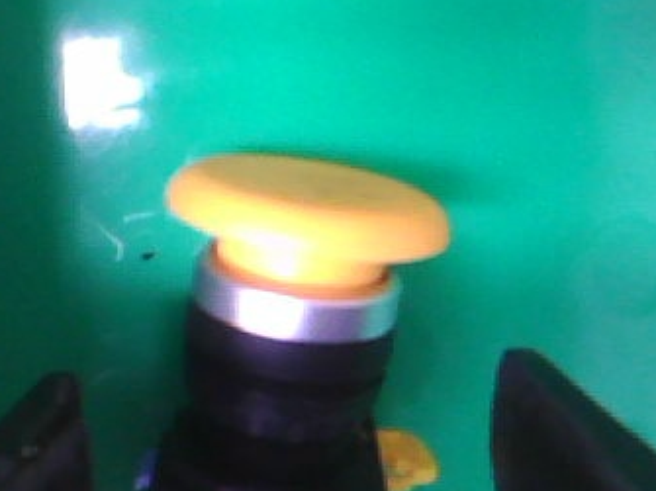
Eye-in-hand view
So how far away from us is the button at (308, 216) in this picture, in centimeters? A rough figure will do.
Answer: roughly 12cm
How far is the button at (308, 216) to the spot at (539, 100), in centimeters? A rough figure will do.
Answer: roughly 5cm
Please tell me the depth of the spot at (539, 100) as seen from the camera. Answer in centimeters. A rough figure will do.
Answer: roughly 15cm
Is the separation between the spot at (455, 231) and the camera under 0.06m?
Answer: no
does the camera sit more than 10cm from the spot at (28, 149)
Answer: yes
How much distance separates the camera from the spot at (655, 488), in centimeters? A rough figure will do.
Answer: roughly 9cm
